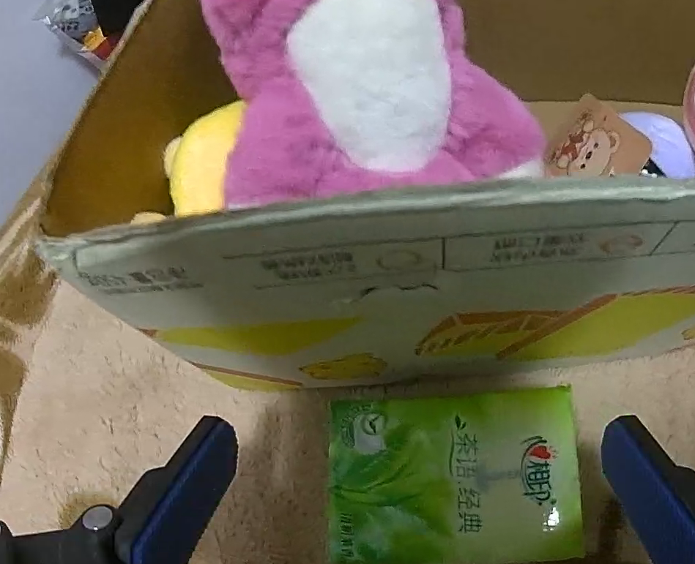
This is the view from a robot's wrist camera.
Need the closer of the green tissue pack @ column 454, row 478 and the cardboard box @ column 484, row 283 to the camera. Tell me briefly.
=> Closer: the cardboard box
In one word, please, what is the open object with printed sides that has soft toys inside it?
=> Box
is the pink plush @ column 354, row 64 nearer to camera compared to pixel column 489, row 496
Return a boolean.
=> true
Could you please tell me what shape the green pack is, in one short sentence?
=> The green pack is rectangular.
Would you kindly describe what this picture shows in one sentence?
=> A gripper is positioned over a green tissue pack lying on a beige fabric surface, next to an open cardboard box of plush toys.
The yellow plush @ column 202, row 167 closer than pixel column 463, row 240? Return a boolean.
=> false
